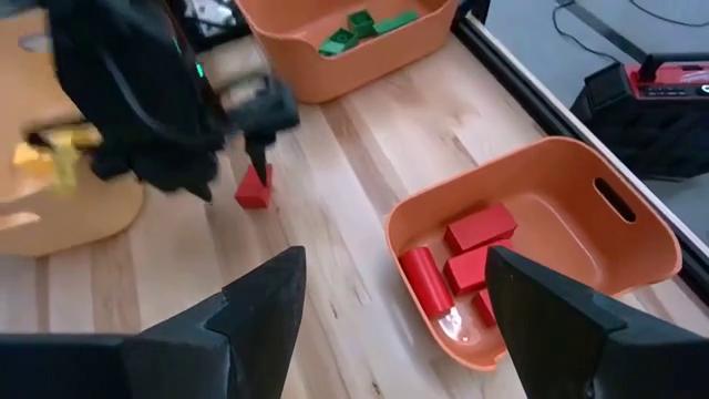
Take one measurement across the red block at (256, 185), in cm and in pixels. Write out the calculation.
True span ≈ 3.3 cm
Edges: (240, 185), (270, 186)
Apparent span = √((270 − 240)² + (186 − 185)²) = 30 px
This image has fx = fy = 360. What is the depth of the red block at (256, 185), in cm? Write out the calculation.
Depth = focal length × true span / apparent span = 360 × 3.3 / 30 = 39.6 cm
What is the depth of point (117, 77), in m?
0.188
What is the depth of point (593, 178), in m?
0.332
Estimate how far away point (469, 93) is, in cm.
46.1
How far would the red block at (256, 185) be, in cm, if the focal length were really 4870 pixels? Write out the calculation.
Depth = focal length × true span / apparent span = 4870 × 3.3 / 30 = 535.7 cm
